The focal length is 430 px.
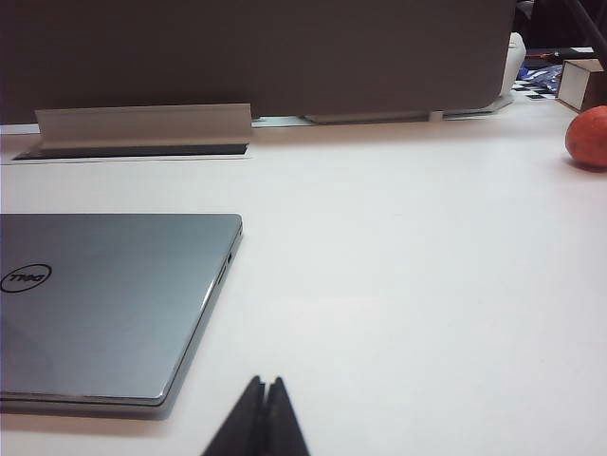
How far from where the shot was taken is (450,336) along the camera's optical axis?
1.031 feet

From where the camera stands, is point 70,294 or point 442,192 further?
point 442,192

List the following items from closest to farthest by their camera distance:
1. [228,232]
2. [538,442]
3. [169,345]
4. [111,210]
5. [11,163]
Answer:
1. [538,442]
2. [169,345]
3. [228,232]
4. [111,210]
5. [11,163]

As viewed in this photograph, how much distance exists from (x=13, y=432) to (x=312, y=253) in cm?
25.9

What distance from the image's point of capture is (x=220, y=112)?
2.361 feet

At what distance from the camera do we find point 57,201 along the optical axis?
54.1 cm

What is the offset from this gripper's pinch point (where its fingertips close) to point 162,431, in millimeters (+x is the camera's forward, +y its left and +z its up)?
(161, 78, -84)

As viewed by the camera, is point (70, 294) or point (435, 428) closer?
point (435, 428)

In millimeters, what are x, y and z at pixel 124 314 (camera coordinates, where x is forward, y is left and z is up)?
(321, 136, -65)

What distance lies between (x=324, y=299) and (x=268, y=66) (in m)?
0.476

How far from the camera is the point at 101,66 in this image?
0.708 m

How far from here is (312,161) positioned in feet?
2.032

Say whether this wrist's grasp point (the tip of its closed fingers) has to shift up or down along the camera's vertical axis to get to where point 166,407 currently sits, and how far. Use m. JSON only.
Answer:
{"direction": "down", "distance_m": 0.073}

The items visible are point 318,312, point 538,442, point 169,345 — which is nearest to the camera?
point 538,442

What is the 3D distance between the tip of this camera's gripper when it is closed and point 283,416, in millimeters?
7

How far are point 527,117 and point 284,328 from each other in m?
0.645

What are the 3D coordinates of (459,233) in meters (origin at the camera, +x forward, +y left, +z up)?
(0.437, -0.152, -0.007)

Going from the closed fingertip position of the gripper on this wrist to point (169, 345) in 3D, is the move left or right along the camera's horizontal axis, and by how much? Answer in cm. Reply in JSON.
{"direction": "left", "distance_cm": 8.5}

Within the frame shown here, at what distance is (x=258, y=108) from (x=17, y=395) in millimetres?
571

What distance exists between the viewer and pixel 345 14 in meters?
0.656

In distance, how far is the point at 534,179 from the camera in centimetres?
54.1

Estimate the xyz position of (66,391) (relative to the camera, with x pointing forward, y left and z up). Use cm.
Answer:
(26.3, 14.7, -10.0)

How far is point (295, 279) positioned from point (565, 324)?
0.694 feet

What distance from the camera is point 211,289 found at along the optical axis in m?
0.344

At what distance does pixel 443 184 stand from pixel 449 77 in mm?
262

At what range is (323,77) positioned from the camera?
0.708 metres

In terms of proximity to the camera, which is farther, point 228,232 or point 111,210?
point 111,210
